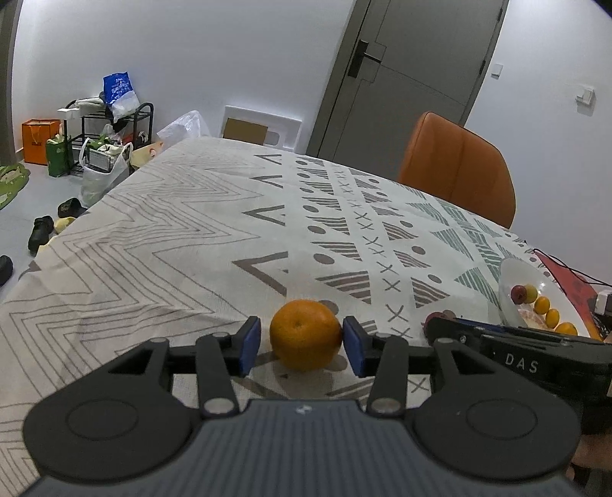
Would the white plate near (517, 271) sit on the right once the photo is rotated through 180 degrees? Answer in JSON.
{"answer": "no"}

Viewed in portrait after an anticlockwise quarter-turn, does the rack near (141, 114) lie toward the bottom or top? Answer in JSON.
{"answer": "bottom"}

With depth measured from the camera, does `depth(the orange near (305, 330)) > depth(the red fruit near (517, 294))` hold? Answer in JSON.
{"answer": "no"}

